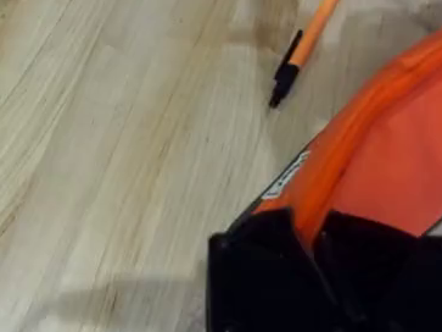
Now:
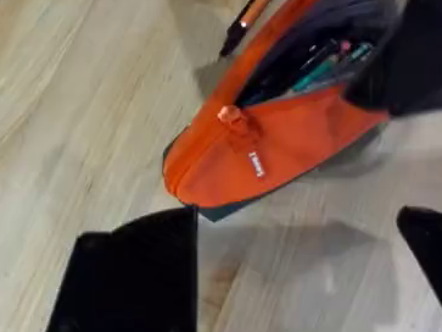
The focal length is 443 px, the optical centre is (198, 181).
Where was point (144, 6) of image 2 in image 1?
[159, 53]
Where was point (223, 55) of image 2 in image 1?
[273, 106]
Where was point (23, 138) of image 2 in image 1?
[9, 242]
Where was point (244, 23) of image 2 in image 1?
[296, 64]
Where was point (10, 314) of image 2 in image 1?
out of view
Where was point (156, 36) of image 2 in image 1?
[180, 88]
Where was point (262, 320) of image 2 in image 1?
out of view
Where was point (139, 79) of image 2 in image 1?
[165, 146]
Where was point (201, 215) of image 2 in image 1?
hidden
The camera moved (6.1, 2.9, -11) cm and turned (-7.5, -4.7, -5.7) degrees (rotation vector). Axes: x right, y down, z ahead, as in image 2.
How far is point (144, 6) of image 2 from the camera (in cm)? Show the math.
Match in image 1: (159, 53)
Lens distortion: small
Corrected for the turn = (159, 53) rotated by (7.5, 4.7, 5.7) degrees = (211, -14)
Shift in x = 211 − 144 = 67 px
Pixels from centre = 211 − 198 = 13 px
Depth = (focal length × move right − pixels from centre × move ahead) / shift = (443 × 6.1 − 13 × (-11)) / 67 = (2702.3 − (-143)) / 67 = 2845.3 / 67 = 42.5 cm
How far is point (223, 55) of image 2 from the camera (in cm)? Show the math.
Match in image 1: (273, 106)
Lens distortion: small
Corrected for the turn = (273, 106) rotated by (7.5, 4.7, 5.7) degrees = (324, 53)
Shift in x = 324 − 223 = 101 px
Pixels from centre = 324 − 198 = 126 px
Depth = (focal length × move right − pixels from centre × move ahead) / shift = (443 × 6.1 − 126 × (-11)) / 101 = (2702.3 − (-1386)) / 101 = 4088.3 / 101 = 40.5 cm
